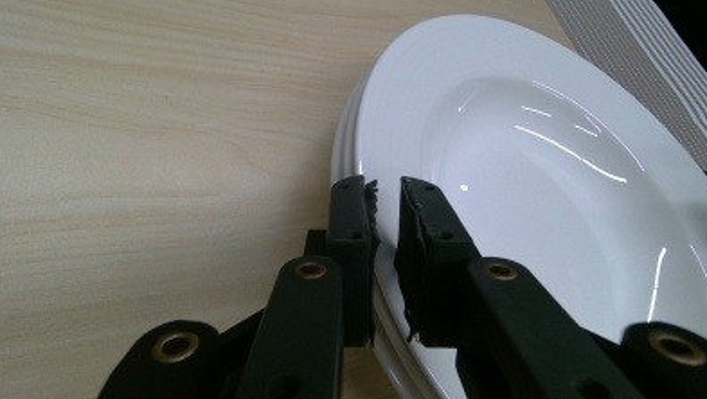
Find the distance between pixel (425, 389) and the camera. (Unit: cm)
Roughly 8.8 centimeters.
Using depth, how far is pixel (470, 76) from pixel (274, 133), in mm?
About 93 millimeters.
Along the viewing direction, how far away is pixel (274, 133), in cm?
The camera is 17.1 centimeters from pixel (274, 133).
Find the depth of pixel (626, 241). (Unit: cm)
Estimated at 20.4 centimeters.
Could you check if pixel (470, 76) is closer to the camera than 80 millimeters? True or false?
False.
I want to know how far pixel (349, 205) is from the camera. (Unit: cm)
Close to 9.1 centimeters.
